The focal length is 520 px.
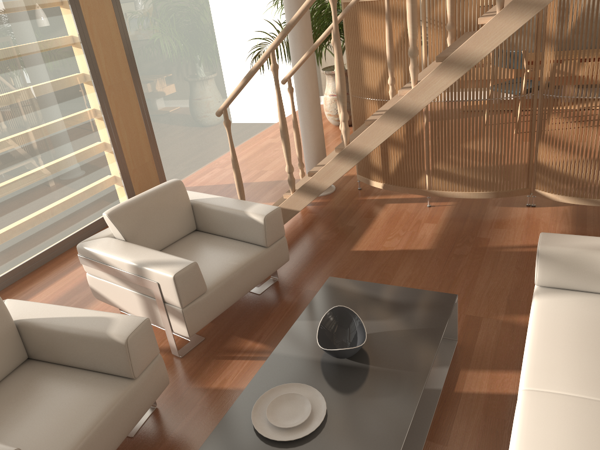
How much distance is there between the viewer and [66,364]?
235cm

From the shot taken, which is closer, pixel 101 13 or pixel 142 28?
pixel 101 13

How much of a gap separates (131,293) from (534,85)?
3000 millimetres

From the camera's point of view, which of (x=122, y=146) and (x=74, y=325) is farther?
(x=122, y=146)

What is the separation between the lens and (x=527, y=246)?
349 centimetres

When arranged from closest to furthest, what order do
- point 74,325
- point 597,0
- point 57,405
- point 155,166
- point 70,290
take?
1. point 57,405
2. point 74,325
3. point 597,0
4. point 70,290
5. point 155,166

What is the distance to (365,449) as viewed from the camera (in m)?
1.84

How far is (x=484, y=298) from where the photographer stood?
303 cm

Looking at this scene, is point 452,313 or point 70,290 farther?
point 70,290

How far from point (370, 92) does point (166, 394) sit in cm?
273

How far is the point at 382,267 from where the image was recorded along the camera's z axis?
3.49 meters

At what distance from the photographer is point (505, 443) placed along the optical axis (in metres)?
2.13

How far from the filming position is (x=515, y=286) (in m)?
3.10

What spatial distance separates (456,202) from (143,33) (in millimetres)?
3316

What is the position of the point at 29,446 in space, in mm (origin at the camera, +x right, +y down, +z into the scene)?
(-1002, 822, 1926)

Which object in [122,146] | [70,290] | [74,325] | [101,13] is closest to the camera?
[74,325]

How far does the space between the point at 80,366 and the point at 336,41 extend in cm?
208

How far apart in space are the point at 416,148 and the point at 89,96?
2802mm

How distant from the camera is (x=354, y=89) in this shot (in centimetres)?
431

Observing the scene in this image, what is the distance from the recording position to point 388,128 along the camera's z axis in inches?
115

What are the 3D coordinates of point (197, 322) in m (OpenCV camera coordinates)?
(-0.55, 0.52, 2.76)

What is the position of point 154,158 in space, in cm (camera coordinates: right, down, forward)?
(-147, -67, 525)

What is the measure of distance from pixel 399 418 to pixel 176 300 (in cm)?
128
